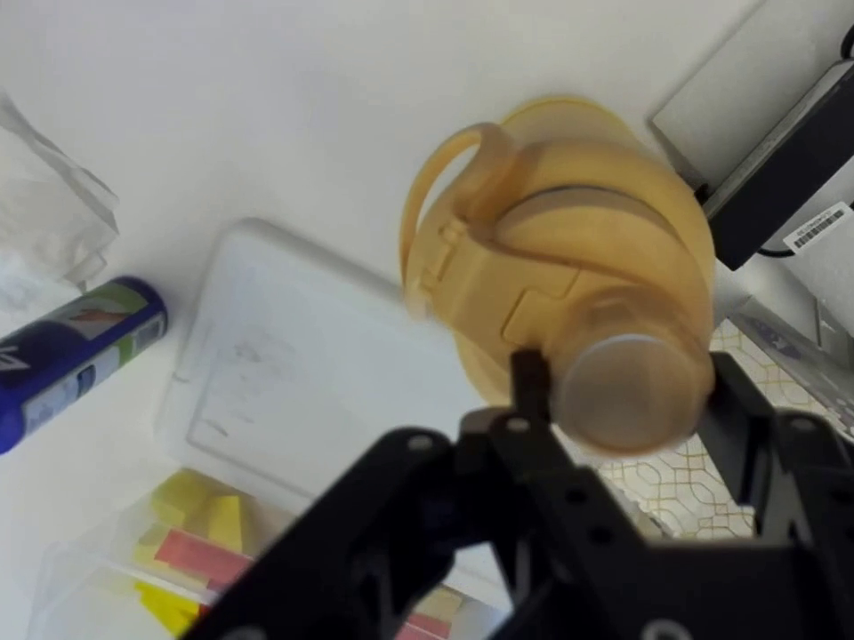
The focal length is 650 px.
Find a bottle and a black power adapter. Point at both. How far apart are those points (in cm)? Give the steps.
Bottle: at (2, 392), depth ≈ 32.7 cm
Black power adapter: at (852, 103), depth ≈ 29.2 cm
Difference in the image plane ≈ 42.8 cm
Depth difference = 32.7 - 29.2 = 3.5 cm
Straight-line distance = √(difference in the image plane² + depth difference²) = √(42.8² + 3.5²) = 42.9 cm
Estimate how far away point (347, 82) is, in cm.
38.2
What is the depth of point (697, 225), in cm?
19.3
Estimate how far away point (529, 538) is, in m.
0.100
